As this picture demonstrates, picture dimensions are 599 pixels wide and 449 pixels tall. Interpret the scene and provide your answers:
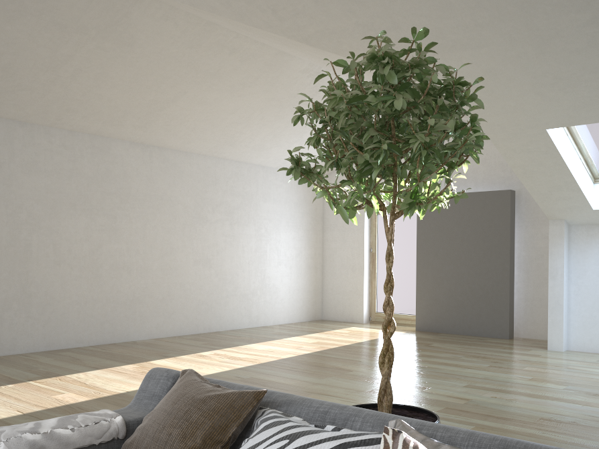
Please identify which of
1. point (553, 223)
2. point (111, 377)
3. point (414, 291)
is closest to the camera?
point (111, 377)

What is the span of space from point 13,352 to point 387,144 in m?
6.60

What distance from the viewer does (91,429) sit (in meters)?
2.15

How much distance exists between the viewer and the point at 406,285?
412 inches

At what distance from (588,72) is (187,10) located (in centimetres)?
383

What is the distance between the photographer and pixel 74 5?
5.87 metres

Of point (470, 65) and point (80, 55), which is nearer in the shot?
point (470, 65)

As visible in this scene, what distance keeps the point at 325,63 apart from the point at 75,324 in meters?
4.55

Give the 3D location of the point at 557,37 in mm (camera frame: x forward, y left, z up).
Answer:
(4697, -2044, 1482)

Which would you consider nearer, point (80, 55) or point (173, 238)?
point (80, 55)

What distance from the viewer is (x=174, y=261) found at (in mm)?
8927

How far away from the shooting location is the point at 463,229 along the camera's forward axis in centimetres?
923

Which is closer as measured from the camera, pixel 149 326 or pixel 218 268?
pixel 149 326

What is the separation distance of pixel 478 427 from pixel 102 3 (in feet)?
16.6

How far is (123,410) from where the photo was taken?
2.41 metres

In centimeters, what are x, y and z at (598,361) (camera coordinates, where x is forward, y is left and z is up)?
(670, -351, -160)

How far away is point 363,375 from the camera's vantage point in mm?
5875

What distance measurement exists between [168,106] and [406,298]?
17.2 feet

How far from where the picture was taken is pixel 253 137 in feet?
30.5

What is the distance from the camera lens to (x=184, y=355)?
7120 mm

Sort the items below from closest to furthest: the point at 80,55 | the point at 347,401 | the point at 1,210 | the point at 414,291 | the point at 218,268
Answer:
the point at 347,401 → the point at 80,55 → the point at 1,210 → the point at 218,268 → the point at 414,291

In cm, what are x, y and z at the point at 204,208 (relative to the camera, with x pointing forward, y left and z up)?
(940, 146, 24)

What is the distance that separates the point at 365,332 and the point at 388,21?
5.52 meters
